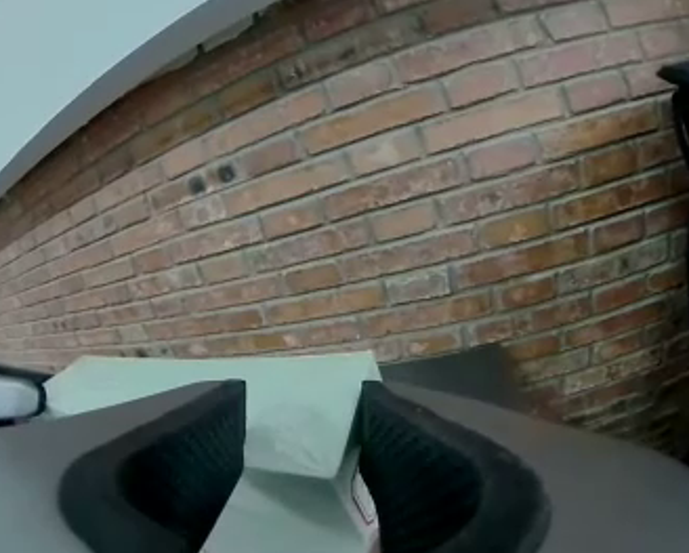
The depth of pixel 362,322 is 60 centimeters.
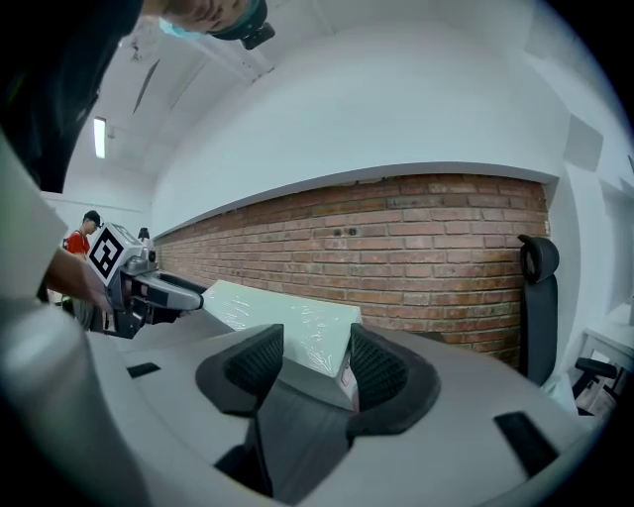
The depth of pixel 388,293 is 59 centimeters.
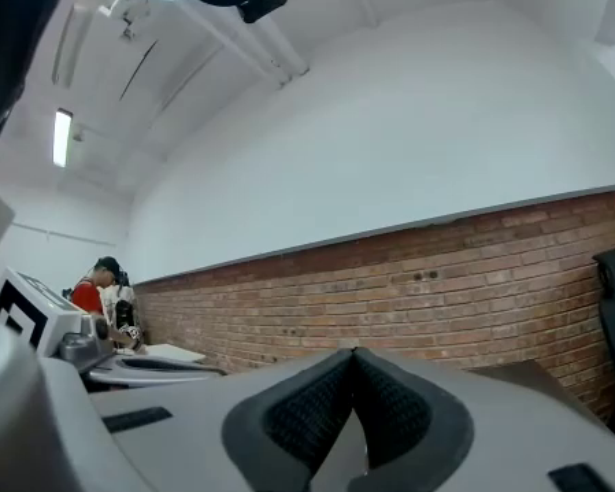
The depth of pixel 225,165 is 170 centimeters.
